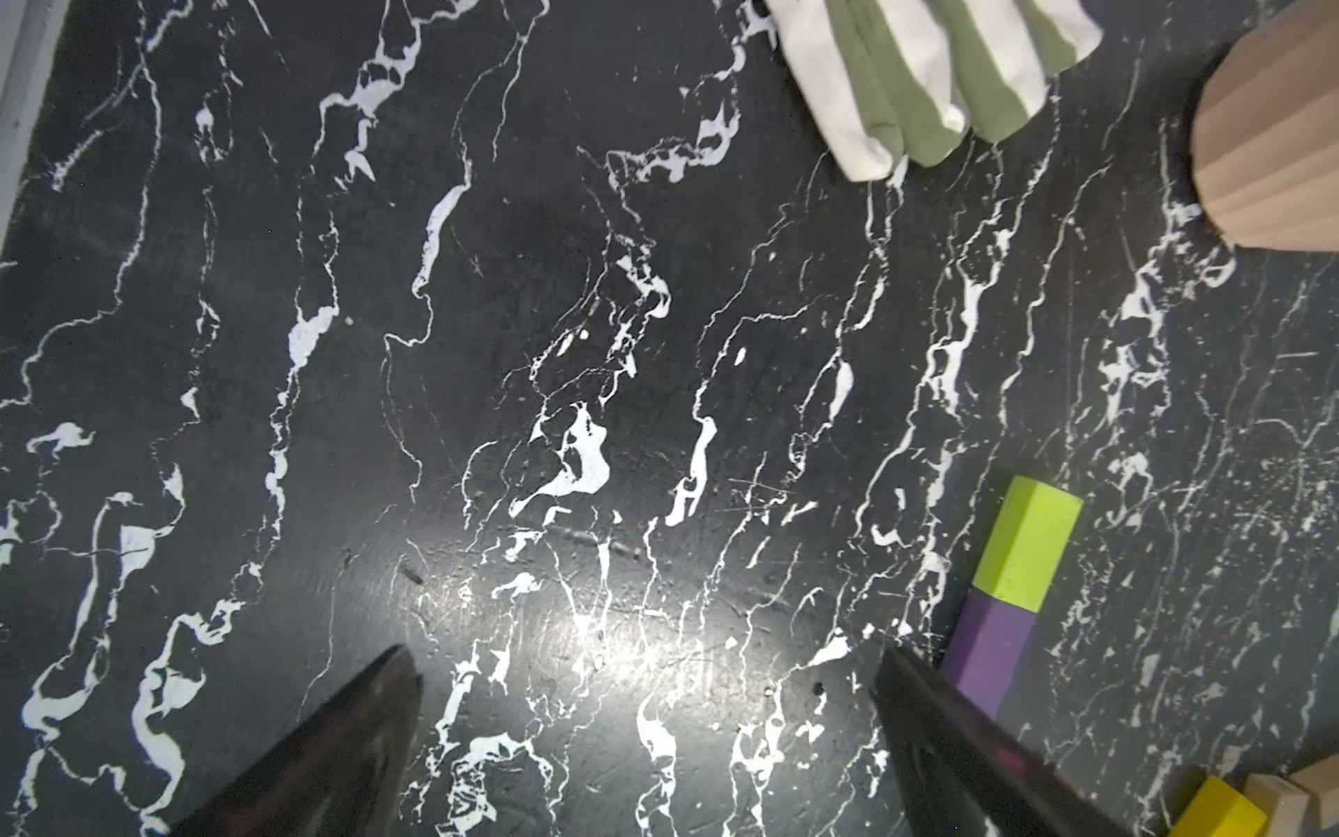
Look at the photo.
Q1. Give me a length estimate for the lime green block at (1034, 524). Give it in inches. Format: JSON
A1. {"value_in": 2.3}

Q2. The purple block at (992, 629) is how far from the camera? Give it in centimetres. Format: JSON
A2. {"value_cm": 24.0}

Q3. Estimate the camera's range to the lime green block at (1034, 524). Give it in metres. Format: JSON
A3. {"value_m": 0.238}

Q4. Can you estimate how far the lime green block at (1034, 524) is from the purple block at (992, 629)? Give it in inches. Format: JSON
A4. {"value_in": 2.1}

